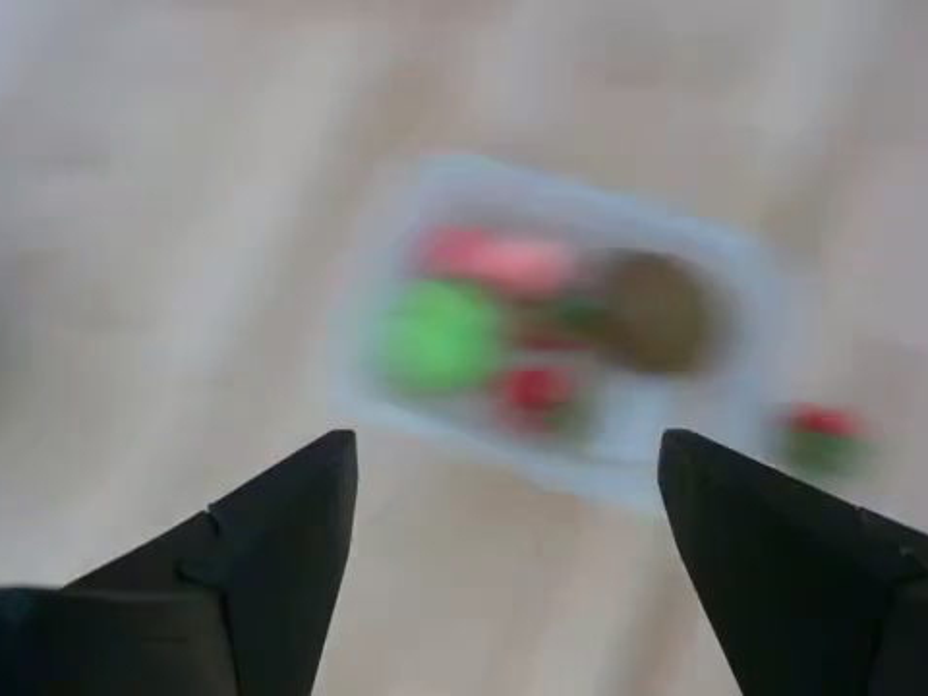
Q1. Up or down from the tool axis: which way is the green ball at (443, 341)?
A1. down

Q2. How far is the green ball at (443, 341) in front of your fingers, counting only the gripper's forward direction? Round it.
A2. approx. 16 cm

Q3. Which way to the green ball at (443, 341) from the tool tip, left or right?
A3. left

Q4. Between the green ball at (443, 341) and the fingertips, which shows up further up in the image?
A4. the green ball at (443, 341)

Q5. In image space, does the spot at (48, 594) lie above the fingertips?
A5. no

